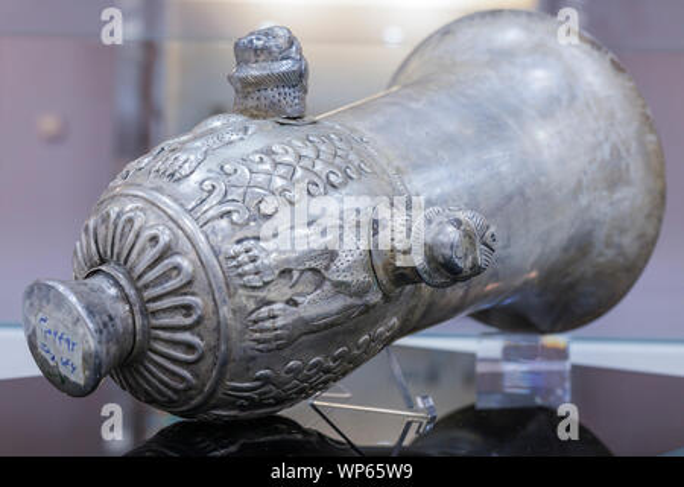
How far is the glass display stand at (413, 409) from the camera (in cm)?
182.8
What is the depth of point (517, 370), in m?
2.070
